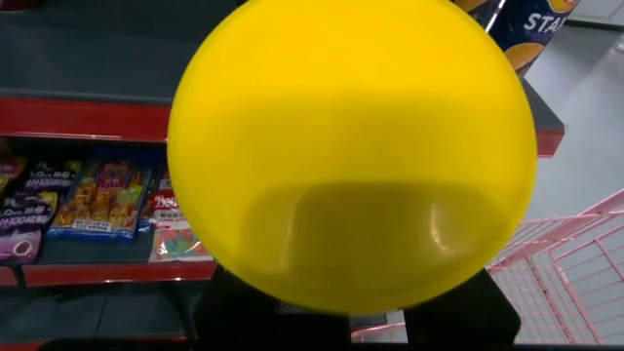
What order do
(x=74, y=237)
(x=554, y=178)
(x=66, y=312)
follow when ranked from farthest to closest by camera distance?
1. (x=554, y=178)
2. (x=66, y=312)
3. (x=74, y=237)

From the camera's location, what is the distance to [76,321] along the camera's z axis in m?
0.935

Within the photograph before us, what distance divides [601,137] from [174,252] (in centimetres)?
264.7

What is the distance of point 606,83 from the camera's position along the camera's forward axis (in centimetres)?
254.5

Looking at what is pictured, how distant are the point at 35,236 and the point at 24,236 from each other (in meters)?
0.018

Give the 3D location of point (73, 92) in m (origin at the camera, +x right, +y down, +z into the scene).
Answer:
(-0.267, -0.094, 0.357)

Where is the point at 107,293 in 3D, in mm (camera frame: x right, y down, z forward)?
(-627, 360, 979)

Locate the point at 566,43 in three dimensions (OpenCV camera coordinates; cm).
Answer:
(230.0, -120.5, 291.0)

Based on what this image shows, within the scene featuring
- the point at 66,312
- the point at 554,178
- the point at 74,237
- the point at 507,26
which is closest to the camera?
the point at 507,26

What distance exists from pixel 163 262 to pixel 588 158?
2401mm

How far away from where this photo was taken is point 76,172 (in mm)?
745

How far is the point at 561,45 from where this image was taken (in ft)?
9.394

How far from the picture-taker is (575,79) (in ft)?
8.296

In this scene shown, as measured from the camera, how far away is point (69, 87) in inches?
14.28

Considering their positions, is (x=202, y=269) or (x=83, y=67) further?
(x=202, y=269)

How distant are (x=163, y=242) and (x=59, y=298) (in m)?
0.561

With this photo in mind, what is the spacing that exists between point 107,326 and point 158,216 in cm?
50.6

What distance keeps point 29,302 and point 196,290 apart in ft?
1.533

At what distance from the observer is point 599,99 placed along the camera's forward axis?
2.391 m

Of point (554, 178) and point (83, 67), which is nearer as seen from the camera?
point (83, 67)

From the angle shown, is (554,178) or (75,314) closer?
(75,314)

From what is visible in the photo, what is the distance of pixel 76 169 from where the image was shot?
0.749 meters

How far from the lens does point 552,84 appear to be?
7.999 ft
